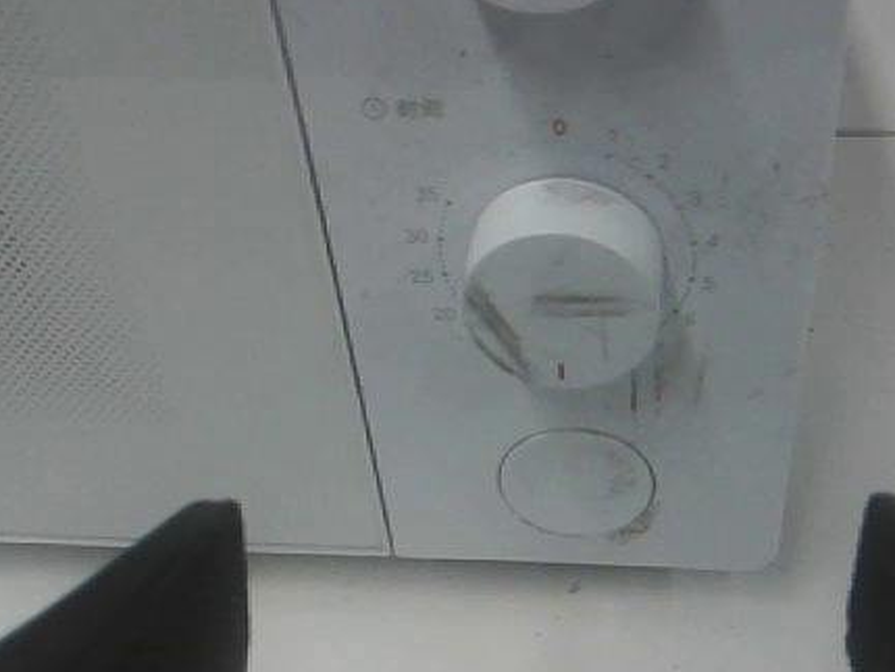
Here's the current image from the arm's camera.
1. What is the two-direction offset between the gripper axis and the timer knob? Answer in a sentence.
0.4 centimeters to the right and 1.0 centimeters up should do it.
2. From the tips of the fingers, how far is it to the round button? Tell me briefly.
Roughly 11.3 centimeters.
3. Where along the depth axis is the timer knob, counting from the camera? Tell me briefly.
18.1 centimeters from the camera.
